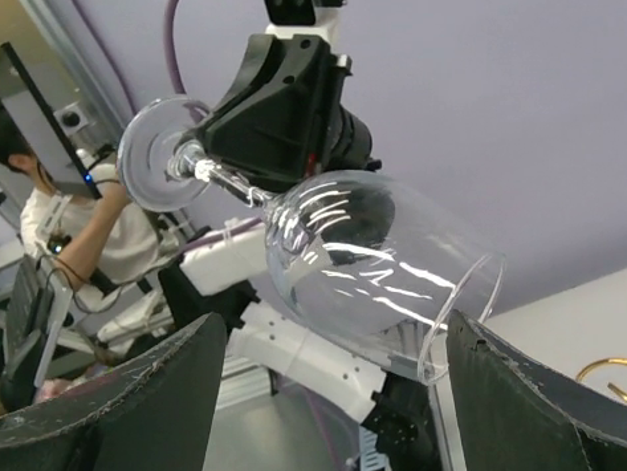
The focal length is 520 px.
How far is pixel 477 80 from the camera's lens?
766 mm

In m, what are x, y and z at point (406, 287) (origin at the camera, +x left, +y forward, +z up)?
(-0.035, 0.194, -0.020)

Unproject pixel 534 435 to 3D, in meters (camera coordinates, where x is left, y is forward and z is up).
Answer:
(-0.035, 0.079, -0.032)

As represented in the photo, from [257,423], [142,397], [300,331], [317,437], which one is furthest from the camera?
[257,423]

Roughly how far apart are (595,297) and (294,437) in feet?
1.764

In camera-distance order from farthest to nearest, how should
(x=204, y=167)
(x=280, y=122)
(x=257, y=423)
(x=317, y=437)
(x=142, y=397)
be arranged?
(x=257, y=423)
(x=317, y=437)
(x=280, y=122)
(x=204, y=167)
(x=142, y=397)

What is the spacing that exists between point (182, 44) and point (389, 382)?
0.549 meters

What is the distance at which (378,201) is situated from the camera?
21.3 centimetres

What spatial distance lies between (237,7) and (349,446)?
65.6cm

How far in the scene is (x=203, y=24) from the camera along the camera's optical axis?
747 millimetres

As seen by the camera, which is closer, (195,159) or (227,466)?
(195,159)

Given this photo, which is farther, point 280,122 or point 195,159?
point 280,122

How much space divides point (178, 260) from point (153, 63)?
34.5 cm

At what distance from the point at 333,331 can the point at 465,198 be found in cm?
69.1

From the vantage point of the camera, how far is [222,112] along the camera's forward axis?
0.330m

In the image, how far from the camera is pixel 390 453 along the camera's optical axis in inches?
25.33

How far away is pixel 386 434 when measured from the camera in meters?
0.619

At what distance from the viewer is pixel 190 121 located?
0.983 feet

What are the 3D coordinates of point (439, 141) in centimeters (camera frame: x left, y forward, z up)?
(-19.8, 81.1, 14.8)

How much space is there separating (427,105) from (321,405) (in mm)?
523

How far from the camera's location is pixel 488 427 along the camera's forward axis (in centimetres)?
10.4

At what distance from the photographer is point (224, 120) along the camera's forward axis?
31.3 cm

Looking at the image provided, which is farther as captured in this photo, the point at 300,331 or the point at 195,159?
the point at 300,331
